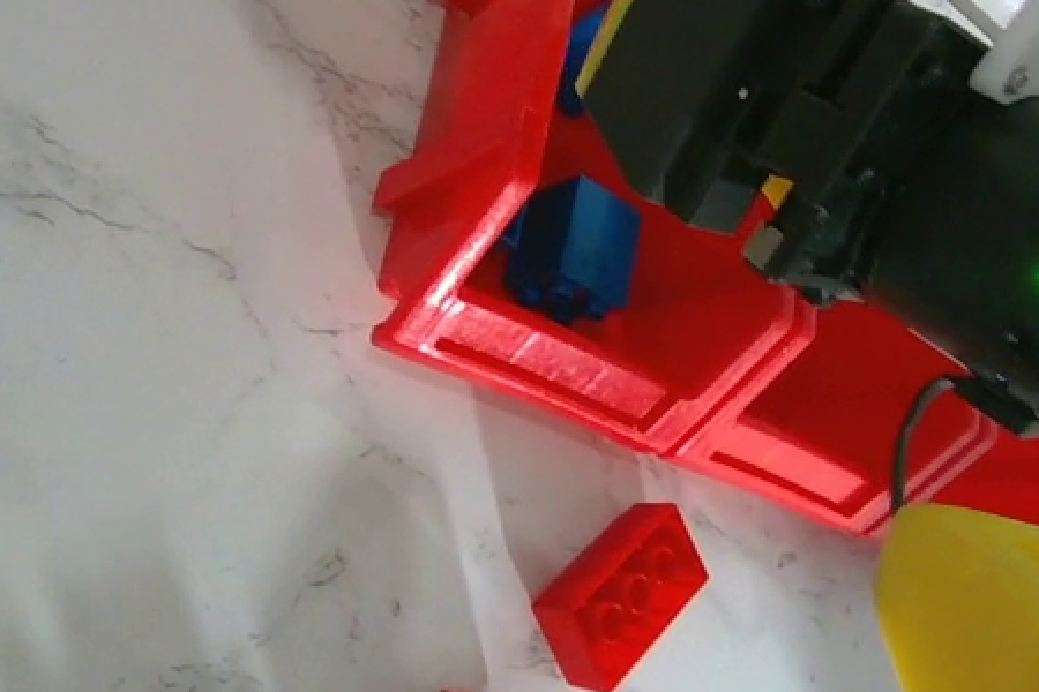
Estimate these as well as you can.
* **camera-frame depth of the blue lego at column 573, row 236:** 306 mm
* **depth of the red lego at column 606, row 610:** 300 mm
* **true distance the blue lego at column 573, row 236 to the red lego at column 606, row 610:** 125 mm
